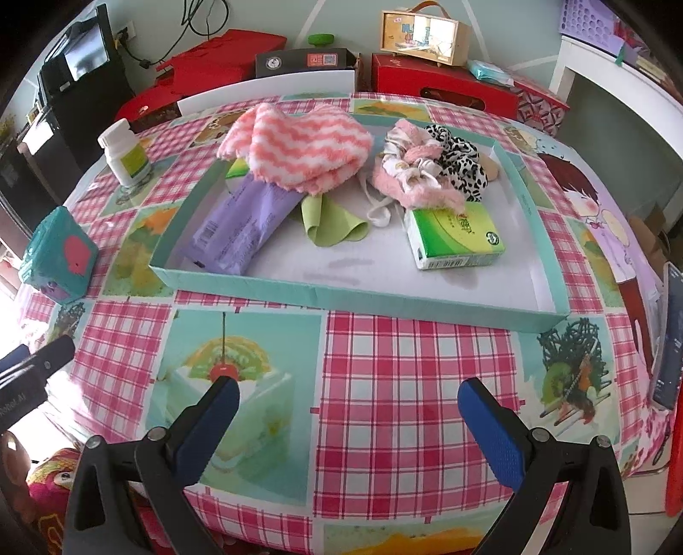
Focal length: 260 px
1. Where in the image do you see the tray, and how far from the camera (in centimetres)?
(341,295), 14.0 centimeters
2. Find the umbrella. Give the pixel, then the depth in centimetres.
Not in the image
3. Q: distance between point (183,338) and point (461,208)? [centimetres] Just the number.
20.4
